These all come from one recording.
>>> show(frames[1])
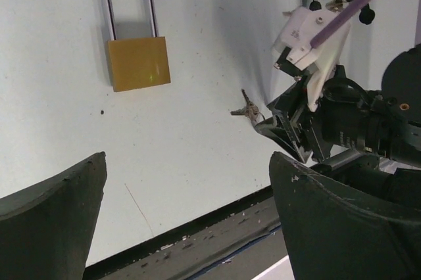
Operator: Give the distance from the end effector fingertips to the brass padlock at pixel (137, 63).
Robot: 13.7 centimeters
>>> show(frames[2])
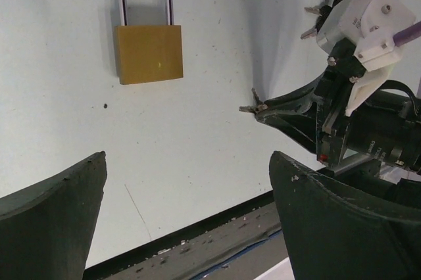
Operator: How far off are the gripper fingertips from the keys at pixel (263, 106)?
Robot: 19.9 centimeters
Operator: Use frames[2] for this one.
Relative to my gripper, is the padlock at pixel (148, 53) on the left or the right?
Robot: left
